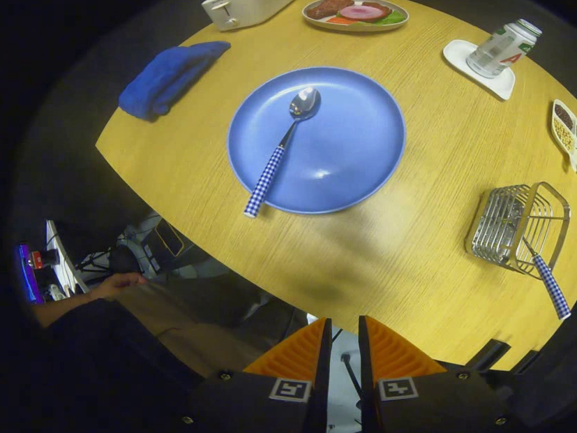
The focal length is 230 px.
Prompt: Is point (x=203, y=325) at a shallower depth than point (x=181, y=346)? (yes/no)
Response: no

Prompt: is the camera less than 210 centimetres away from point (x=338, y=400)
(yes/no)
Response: yes

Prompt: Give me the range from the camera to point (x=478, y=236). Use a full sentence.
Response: The distance between the camera and point (x=478, y=236) comes out to 19.9 centimetres.

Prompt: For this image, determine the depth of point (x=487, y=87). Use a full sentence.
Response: The photo places point (x=487, y=87) at a depth of 19.9 centimetres.

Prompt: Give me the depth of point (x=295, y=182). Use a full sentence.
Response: The distance from the camera to point (x=295, y=182) is 25.8 centimetres.

